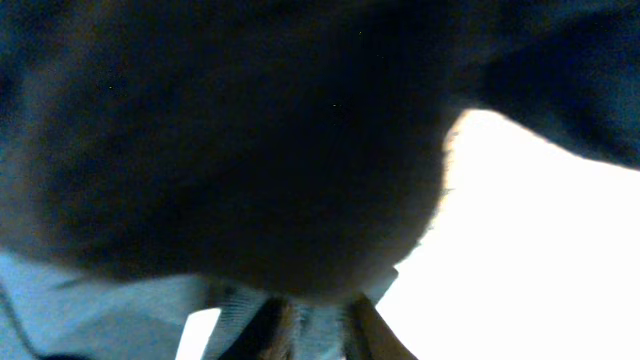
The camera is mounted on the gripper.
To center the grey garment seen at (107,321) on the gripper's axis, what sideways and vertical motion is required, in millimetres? In the gripper frame, pointing the fingers straight at the grey garment seen at (107,321) calls for a shift of 84 millimetres left and 35 millimetres down.
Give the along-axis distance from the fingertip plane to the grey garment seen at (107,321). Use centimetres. The grey garment seen at (107,321) is 2.1 centimetres ahead.
